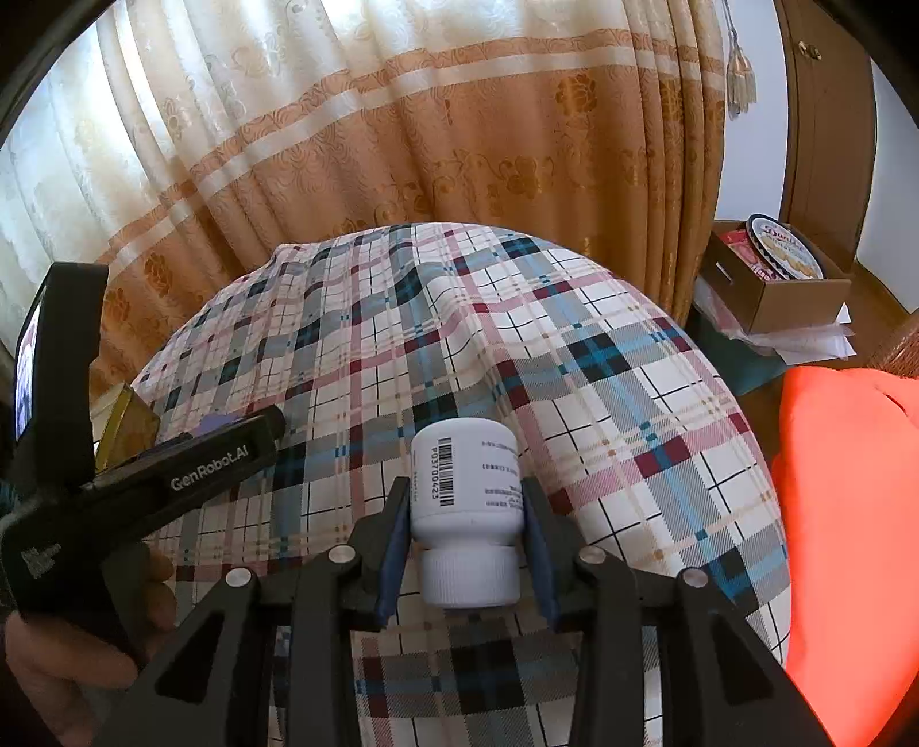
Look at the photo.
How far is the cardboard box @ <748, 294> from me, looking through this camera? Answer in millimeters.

525 mm

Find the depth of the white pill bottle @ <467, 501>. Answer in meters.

0.093 m

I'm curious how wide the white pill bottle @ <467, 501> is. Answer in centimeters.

3.2 cm

